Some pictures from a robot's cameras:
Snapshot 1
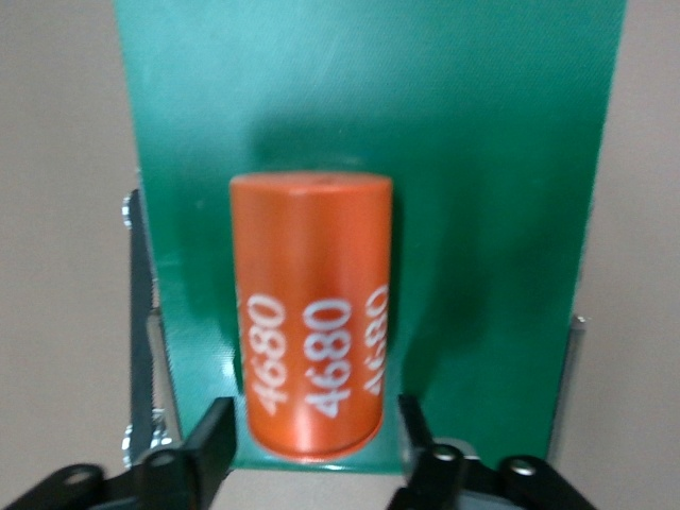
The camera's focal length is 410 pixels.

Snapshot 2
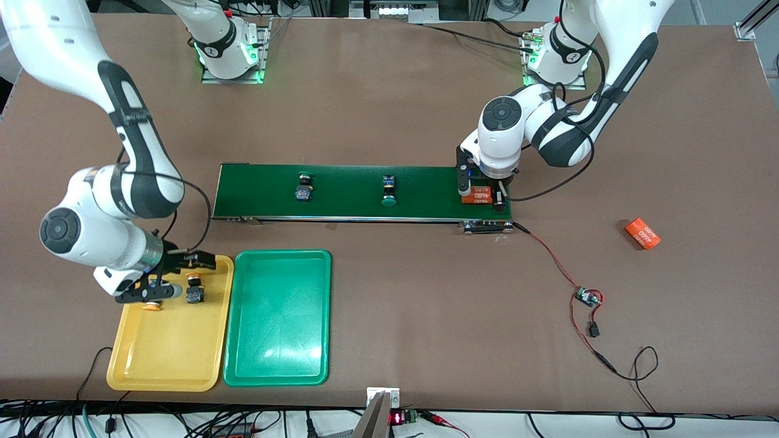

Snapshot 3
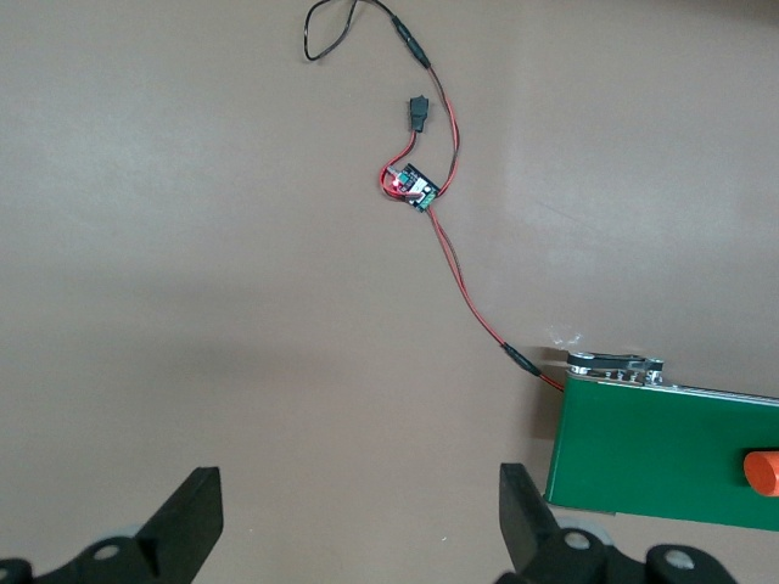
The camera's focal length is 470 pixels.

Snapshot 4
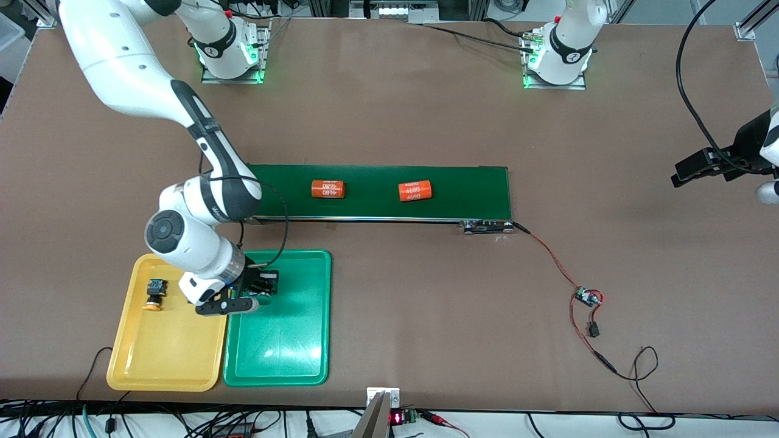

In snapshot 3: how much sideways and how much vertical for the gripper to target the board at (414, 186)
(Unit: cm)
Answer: Right 3.4 centimetres, up 15.6 centimetres
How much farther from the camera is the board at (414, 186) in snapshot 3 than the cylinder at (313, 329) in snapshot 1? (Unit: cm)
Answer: 43.4 centimetres
